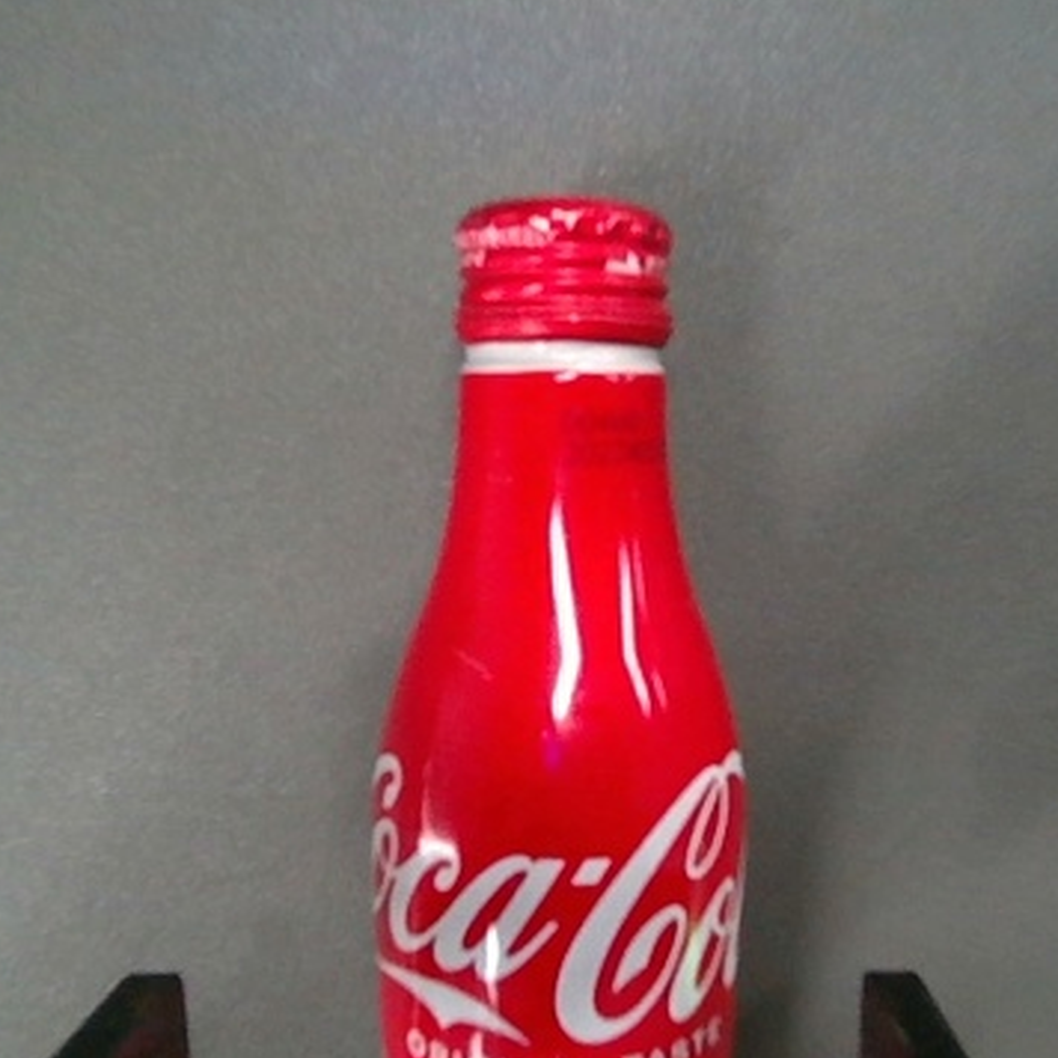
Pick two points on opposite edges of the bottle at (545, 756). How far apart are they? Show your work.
Physical size ≈ 4.1 cm
Edges: (381, 756), (741, 756)
Size in pixels = 741 - 381 = 360 px
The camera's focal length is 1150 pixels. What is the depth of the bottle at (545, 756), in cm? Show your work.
Distance = focal length * physical size / size in pixels = 1150 * 4.1 / 360 = 13.1 cm
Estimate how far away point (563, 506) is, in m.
0.123
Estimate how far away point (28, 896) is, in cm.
18.1
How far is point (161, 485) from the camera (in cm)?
17.3
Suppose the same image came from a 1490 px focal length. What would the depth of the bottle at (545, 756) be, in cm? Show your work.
Distance = focal length * physical size / size in pixels = 1490 * 4.1 / 360 = 17.0 cm
